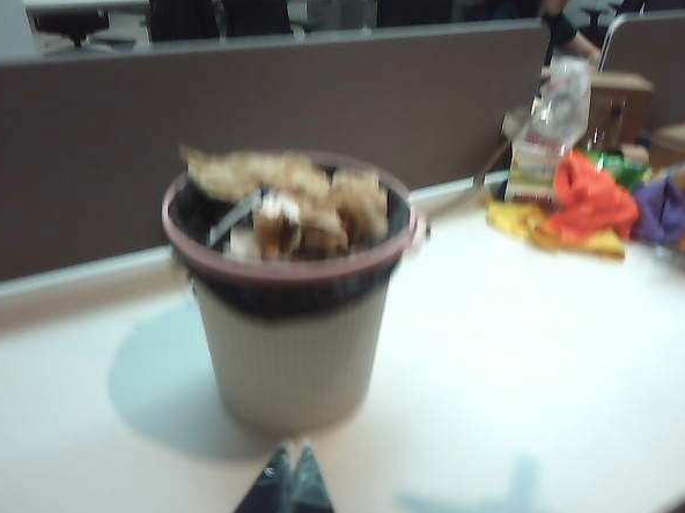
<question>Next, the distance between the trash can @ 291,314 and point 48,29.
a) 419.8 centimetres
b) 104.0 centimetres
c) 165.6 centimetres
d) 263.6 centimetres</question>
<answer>a)</answer>
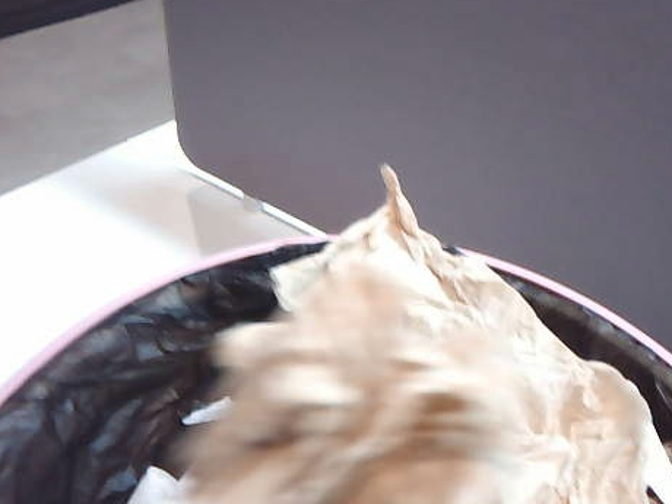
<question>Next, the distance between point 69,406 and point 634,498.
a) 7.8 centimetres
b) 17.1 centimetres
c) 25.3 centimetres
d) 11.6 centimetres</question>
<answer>b)</answer>
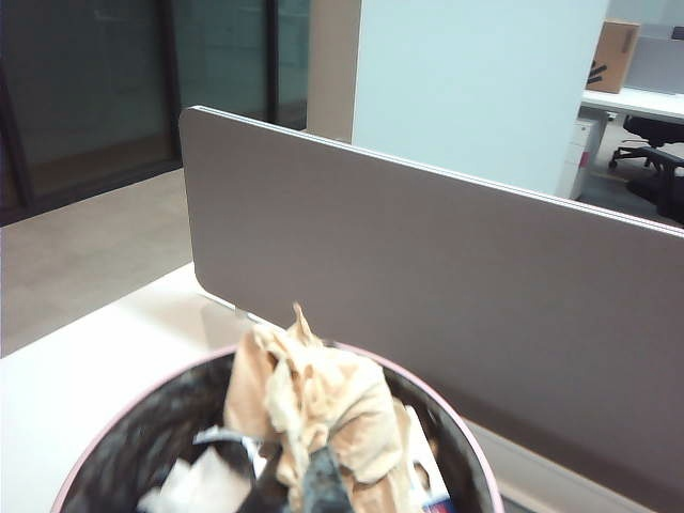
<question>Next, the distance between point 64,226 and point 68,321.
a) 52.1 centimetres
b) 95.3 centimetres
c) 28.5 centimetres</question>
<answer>b)</answer>
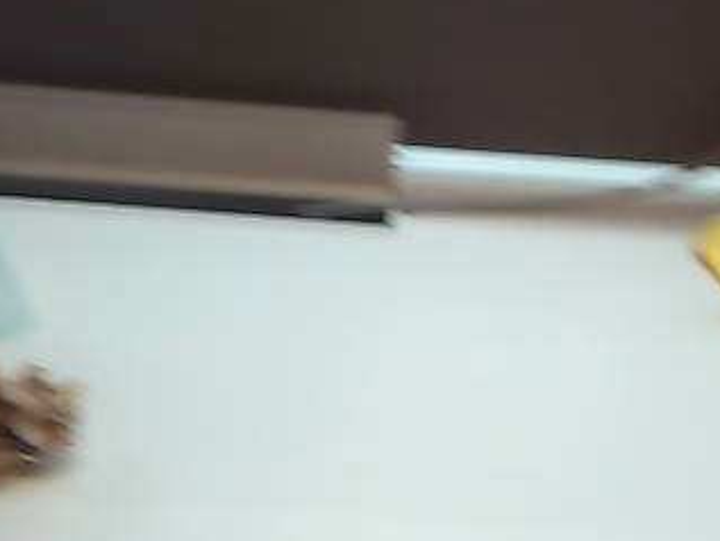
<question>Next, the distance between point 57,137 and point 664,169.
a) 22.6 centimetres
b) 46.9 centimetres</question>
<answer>b)</answer>
